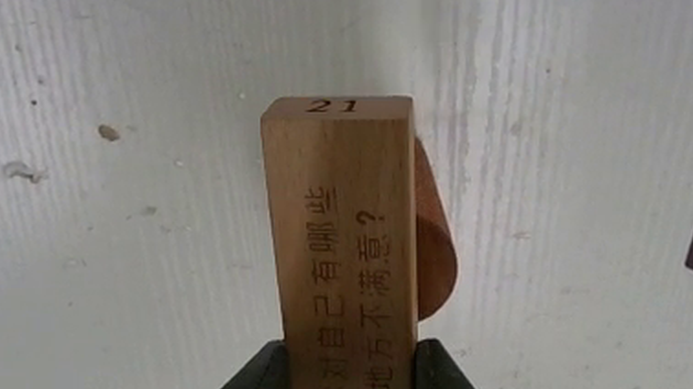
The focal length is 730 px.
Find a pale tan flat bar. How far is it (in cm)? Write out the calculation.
Pixel: (343, 277)
Opposite edges: (279, 284), (415, 282)
Span in the image = √((415 − 279)² + (284 − 282)²) = 136 px
Physical span ≈ 2.5 cm
Depth = focal length × physical span ÷ span in the image = 730 × 2.5 ÷ 136 = 13.4 cm
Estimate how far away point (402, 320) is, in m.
0.134
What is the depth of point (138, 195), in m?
0.204
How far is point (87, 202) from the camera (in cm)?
20.5
